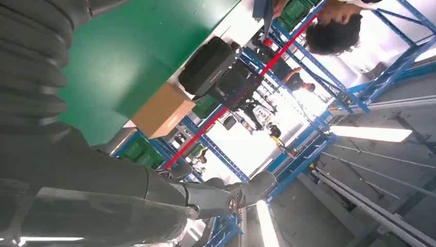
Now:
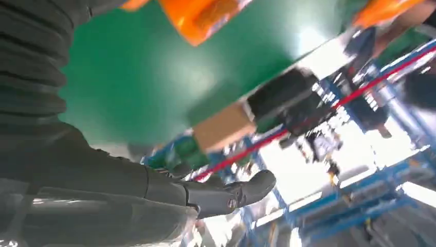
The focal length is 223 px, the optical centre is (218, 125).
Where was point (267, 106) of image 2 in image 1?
[199, 79]
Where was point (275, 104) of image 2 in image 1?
[206, 74]
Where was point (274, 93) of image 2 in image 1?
[203, 64]
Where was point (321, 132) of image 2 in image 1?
[257, 100]
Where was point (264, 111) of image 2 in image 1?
[197, 84]
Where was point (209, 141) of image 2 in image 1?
[153, 126]
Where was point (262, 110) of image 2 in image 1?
[196, 84]
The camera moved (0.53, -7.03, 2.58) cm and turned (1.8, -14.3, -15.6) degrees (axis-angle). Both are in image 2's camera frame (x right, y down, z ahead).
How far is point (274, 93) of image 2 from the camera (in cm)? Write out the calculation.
In image 1: (203, 64)
Lens distortion: small
Corrected for the turn = (203, 64) rotated by (-1.8, 14.3, 15.6) degrees = (275, 76)
Shift in y = 76 - 93 = -17 px
Pixels from centre = 76 - 125 = -49 px
Depth = (focal length * move down - pixels from centre * move ahead) / shift = (223 * (-7.03) - (-49) * 2.58) / (-17) = (-1567.69 - (-126.42)) / (-17) = -1441.27 / (-17) = 84.8 cm
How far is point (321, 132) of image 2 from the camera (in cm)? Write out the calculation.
In image 1: (257, 100)
Lens distortion: small
Corrected for the turn = (257, 100) rotated by (-1.8, 14.3, 15.6) degrees = (322, 126)
Shift in y = 126 - 132 = -6 px, too small to triangulate
Depth: about 305.5 cm
